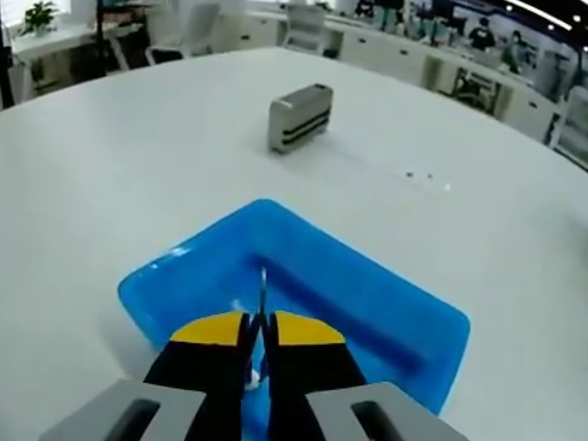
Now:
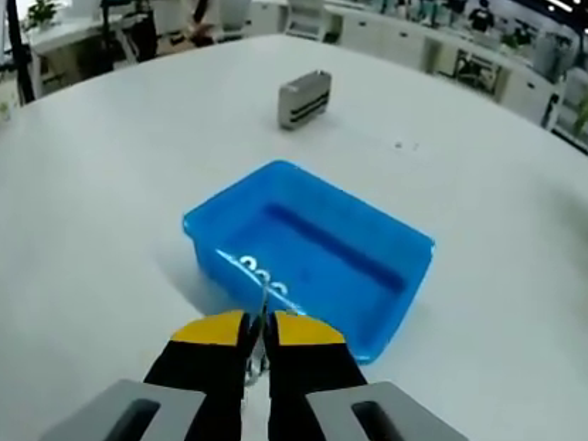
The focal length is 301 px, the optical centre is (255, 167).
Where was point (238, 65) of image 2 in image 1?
[229, 78]
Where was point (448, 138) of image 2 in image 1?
[462, 164]
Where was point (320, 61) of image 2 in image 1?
[318, 75]
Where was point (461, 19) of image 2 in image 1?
[460, 37]
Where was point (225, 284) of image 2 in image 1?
hidden
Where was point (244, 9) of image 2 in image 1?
[242, 23]
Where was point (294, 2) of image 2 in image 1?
[293, 17]
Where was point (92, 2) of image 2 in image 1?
[88, 8]
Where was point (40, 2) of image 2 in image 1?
[38, 6]
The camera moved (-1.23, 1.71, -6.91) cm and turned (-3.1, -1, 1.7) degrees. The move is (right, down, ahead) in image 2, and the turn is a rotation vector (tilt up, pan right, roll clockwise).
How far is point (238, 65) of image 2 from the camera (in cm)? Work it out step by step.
Match in image 1: (229, 78)
Lens distortion: small
With the camera's turn undone = (229, 78) rotated by (3.1, 1, -1.7) degrees = (231, 61)
Shift in x = 231 - 238 = -7 px, too small to triangulate
Depth ≈ 72.2 cm
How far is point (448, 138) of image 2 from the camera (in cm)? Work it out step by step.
Match in image 1: (462, 164)
Lens distortion: too large to triangulate
Depth ≈ 46.0 cm
